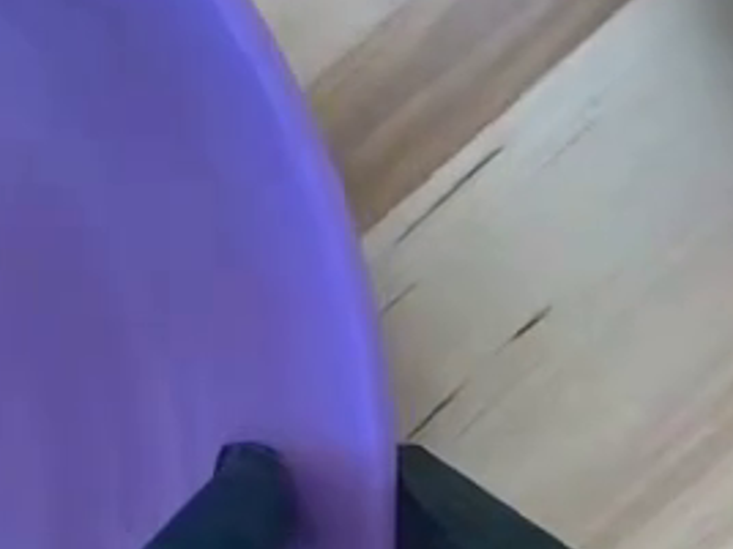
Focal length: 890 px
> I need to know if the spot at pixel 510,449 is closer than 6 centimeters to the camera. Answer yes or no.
no
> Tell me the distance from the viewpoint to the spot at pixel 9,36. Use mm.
97 millimeters
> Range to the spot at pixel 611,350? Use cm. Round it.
12 centimeters
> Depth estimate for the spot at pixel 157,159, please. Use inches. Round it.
4 inches
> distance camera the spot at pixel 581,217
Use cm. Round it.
12 centimeters
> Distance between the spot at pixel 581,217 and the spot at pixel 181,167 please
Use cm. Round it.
5 centimeters
